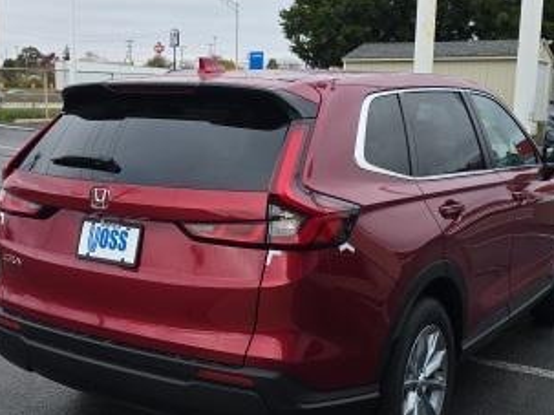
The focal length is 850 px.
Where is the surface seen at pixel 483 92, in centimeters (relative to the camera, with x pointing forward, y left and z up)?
(516, -123, 69)

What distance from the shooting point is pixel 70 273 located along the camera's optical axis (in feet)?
11.2

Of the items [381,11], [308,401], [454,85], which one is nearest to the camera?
[308,401]

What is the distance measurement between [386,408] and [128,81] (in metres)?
1.72

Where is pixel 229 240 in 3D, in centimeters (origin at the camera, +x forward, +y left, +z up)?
(306, 17, -12)

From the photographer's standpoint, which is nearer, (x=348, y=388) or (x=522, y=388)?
(x=348, y=388)

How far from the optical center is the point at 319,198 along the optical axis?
3.10 metres

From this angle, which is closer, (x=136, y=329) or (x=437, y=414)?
(x=136, y=329)

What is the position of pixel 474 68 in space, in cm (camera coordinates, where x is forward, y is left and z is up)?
(2935, -671, 473)

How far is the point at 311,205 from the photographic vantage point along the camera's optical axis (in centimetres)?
304

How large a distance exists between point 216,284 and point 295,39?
125 ft

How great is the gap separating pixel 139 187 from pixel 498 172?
2.20 m

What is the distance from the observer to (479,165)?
14.8ft

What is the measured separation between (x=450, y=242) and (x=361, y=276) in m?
0.80

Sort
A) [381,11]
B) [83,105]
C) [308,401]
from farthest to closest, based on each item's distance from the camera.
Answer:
[381,11] > [83,105] > [308,401]

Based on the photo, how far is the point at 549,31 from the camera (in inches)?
1538

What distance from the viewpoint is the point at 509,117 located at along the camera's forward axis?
532 centimetres

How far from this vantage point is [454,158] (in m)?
4.25

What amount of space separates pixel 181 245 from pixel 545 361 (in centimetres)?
307

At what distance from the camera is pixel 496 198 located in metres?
4.49

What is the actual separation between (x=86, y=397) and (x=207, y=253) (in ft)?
5.83

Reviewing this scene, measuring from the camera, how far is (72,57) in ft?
96.3

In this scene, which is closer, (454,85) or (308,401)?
(308,401)
